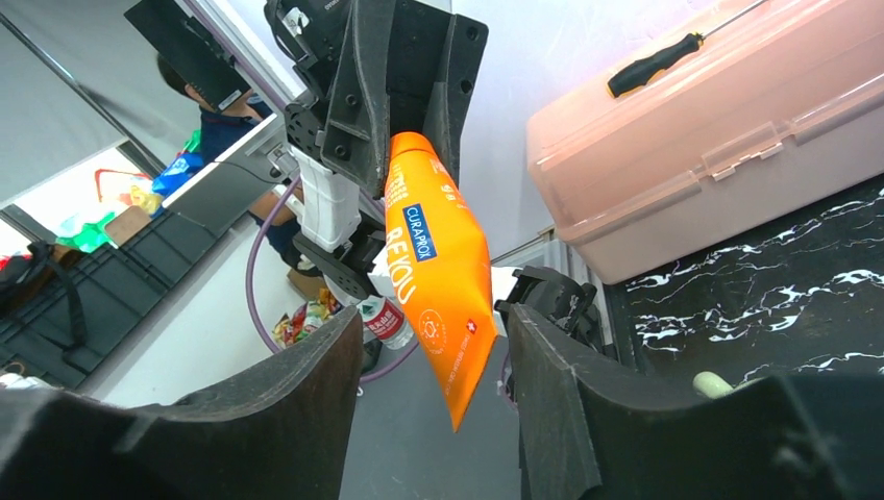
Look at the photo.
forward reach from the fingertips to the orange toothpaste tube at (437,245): 2.0 centimeters.
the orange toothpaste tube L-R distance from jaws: 0.6 centimeters to the right.
